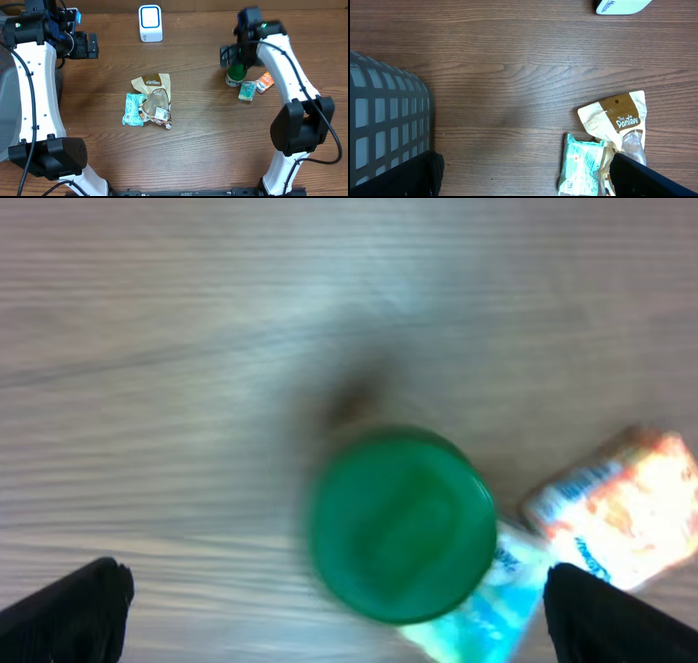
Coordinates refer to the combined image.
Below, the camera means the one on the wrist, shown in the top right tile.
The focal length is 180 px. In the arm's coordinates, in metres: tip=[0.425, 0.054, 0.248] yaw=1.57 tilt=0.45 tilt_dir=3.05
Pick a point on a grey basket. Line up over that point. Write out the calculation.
Grey basket: pixel (382, 120)
Where the gripper would land: (518, 114)
Gap right in the picture ≈ -0.142 m
Gap up in the picture ≈ 0.010 m, ignoring height (the point only appears below the landing spot because of the viewpoint)
Picture right, in the arm's axes = (cos(yaw), sin(yaw)) = (cos(1.57), sin(1.57)) = (0.001, 1.000)
Picture up, in the arm's axes = (-sin(yaw), cos(yaw)) = (-1.000, 0.001)
Move = gap right × picture right + gap up × picture up = -0.142 × (0.001, 1.000) + 0.010 × (-1.000, 0.001) = (-0.010, -0.142) m
Target = tip + move = (0.425, 0.054) + (-0.010, -0.142) = (0.415, -0.088) m
Distance to move = √((-0.010)² + (-0.142)²) = 0.142 m
Lined up before moving (within 0.02 m)? 0.142 ≥ 0.02, so no
